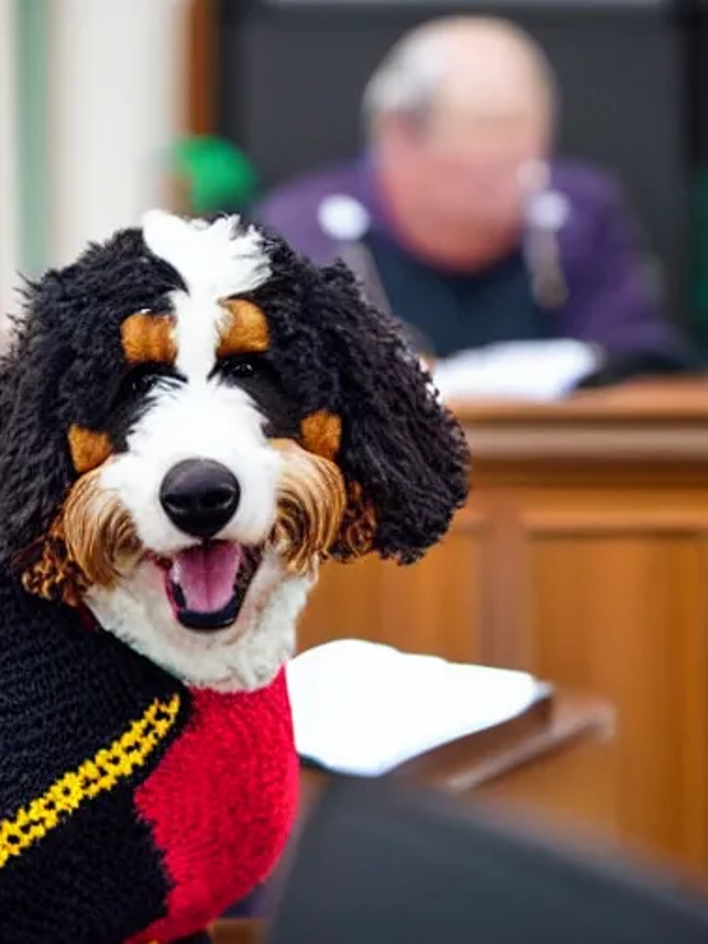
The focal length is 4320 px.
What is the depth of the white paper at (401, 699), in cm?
271.9
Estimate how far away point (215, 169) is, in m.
6.348
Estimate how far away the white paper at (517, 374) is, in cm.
408.5
